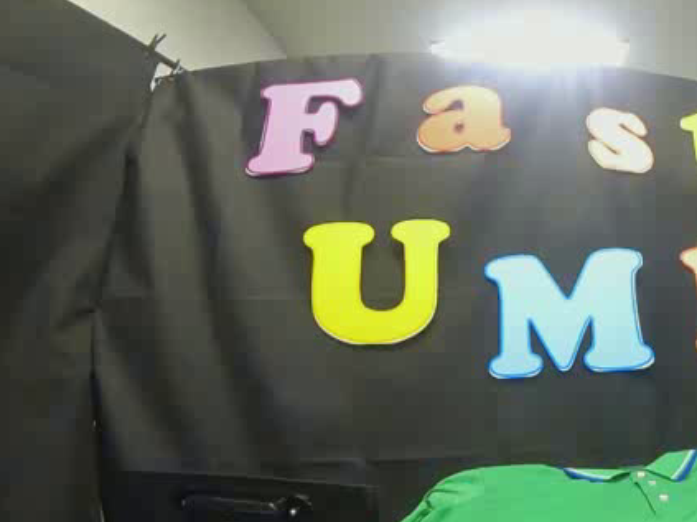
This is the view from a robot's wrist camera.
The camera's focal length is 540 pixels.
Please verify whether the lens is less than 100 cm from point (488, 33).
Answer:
Nope
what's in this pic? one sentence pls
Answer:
Colorful cutout letters are stuck on a black backdrop, with part of a green polo shirt at the bottom right and a bright light above.
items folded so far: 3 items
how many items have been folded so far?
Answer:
3 items have been folded so far.
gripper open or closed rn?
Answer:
Can't tell, no gripper fingers are clearly visible.
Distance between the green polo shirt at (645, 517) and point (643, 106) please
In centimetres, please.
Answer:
In the real scene, the green polo shirt at (645, 517) and point (643, 106) are separated by 133.0 cm, point to point.
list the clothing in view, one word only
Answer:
Shirt
